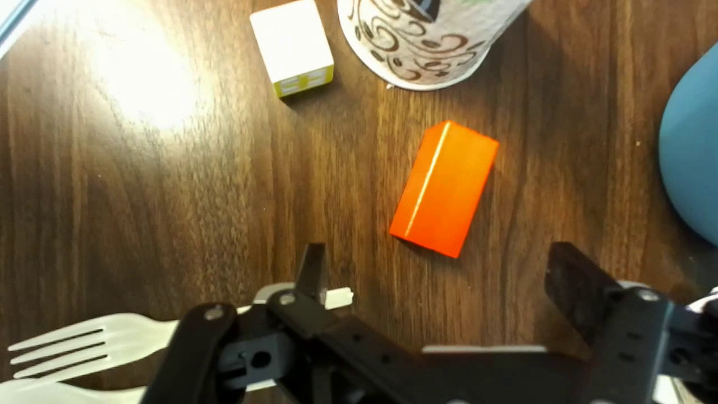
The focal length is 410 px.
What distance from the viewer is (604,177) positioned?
9.25 inches

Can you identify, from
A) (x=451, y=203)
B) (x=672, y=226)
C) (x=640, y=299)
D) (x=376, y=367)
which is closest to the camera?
(x=376, y=367)

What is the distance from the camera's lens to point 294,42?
178 mm

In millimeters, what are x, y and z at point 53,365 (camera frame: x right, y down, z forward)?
(-145, 75, 194)

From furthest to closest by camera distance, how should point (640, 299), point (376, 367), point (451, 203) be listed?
point (451, 203) → point (640, 299) → point (376, 367)

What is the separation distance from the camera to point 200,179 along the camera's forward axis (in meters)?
0.201

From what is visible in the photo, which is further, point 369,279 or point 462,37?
point 369,279

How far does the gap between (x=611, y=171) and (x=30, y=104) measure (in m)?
0.299

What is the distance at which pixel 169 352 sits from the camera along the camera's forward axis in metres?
0.094

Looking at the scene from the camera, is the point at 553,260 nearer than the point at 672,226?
Yes

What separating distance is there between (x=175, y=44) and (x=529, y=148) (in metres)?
0.189

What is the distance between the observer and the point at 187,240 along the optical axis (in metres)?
0.202

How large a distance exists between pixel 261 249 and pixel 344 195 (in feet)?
0.166

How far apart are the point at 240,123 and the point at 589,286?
0.539 ft

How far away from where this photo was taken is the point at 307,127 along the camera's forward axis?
20.8cm

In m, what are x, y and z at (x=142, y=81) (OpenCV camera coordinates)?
(-0.104, -0.059, 0.195)

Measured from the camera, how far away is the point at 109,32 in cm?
19.1

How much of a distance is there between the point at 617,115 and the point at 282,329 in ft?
0.739

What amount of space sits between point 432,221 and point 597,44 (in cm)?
14.5

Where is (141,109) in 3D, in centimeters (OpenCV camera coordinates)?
(-10.4, -4.5, 19.5)

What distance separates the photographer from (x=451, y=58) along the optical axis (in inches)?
7.24

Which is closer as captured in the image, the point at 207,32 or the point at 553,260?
the point at 553,260

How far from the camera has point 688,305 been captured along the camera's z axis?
0.803 feet
